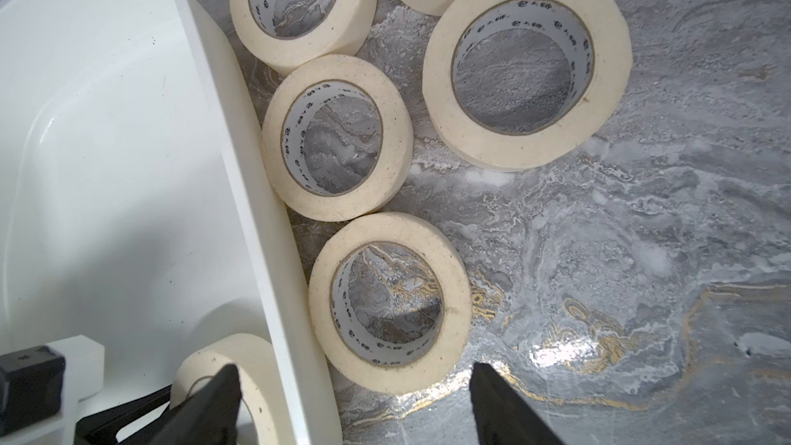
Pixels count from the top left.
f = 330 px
[request] If you guide a person facing the camera toward the shallow off-white plastic storage box at pixel (105, 222) by clock directions, with 12 straight ahead, is it closer to 3 o'clock or 9 o'clock?
A: 3 o'clock B: 9 o'clock
[reply] A
[request] Which half of the photo could you skip when looking for the part of the shallow off-white plastic storage box at pixel (105, 222), right or left?
A: left B: right
[reply] B
